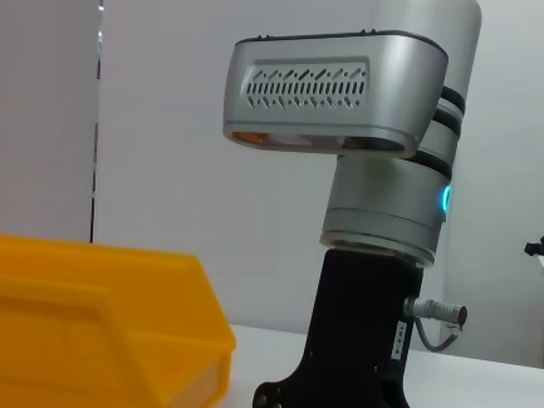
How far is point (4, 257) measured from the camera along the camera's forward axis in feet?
1.929

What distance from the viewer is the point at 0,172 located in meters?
0.737

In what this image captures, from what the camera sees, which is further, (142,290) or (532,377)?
(532,377)

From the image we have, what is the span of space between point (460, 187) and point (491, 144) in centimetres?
19.1

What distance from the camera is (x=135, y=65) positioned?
87.6cm

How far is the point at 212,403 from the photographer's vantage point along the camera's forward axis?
52.6 cm

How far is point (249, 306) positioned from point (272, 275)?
0.151ft

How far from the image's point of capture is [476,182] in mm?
2795

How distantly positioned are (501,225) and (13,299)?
2.553 meters

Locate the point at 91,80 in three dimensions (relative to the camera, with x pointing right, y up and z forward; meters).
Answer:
(-0.202, 0.138, 0.877)

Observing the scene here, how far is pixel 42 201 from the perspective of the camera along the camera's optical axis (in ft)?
2.647

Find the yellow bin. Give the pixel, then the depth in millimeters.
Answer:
(78, 368), 438 millimeters

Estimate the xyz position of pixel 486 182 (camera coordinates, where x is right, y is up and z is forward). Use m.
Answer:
(0.789, 0.079, 2.787)

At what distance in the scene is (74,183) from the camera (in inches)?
34.02

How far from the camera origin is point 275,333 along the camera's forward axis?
2.758 feet

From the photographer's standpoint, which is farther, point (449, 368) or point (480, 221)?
point (480, 221)

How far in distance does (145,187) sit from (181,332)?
356 millimetres

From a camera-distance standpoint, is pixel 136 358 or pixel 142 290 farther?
pixel 142 290
